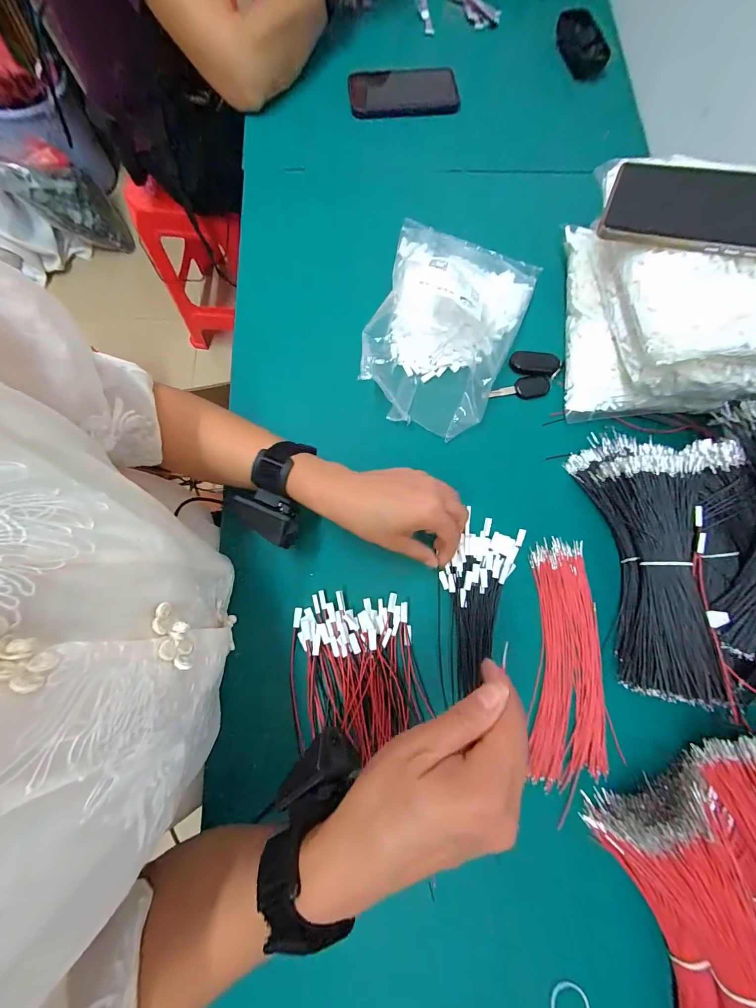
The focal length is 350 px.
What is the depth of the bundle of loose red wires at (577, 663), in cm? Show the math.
Edges: (564, 542), (562, 823)
Physical span ~ 28.9 cm
Span in pixels = sqrt((564 - 562)**2 + (823 - 542)**2) = 281 px
Distance = focal length * physical span / span in pixels = 350 * 28.9 / 281 = 36.0 cm
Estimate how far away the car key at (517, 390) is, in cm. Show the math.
Edges: (491, 391), (549, 389)
Physical span ~ 7.2 cm
Span in pixels = sqrt((549 - 491)**2 + (391 - 389)**2) = 58 px
Distance = focal length * physical span / span in pixels = 350 * 7.2 / 58 = 43.4 cm
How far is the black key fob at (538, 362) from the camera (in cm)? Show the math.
Edges: (508, 362), (561, 366)
Physical span ~ 6.5 cm
Span in pixels = sqrt((561 - 508)**2 + (366 - 362)**2) = 53 px
Distance = focal length * physical span / span in pixels = 350 * 6.5 / 53 = 42.9 cm
